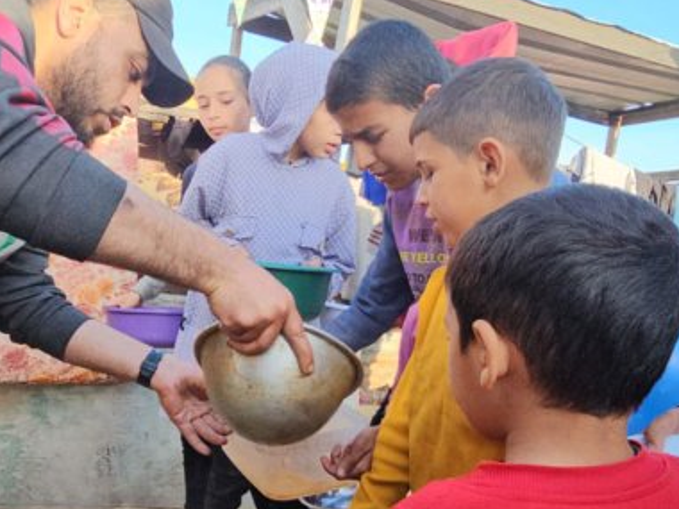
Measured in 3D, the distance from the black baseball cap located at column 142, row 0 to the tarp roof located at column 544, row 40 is 3261 millimeters.
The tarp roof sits 3875 millimeters from the camera.
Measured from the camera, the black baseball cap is 1104 millimeters away.
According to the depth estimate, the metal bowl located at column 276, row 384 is 978 millimeters from the camera.
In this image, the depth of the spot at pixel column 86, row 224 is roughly 821 millimeters.
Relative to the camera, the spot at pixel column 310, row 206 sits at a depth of 1953 millimeters.
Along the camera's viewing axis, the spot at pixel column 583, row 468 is 727 millimeters out.
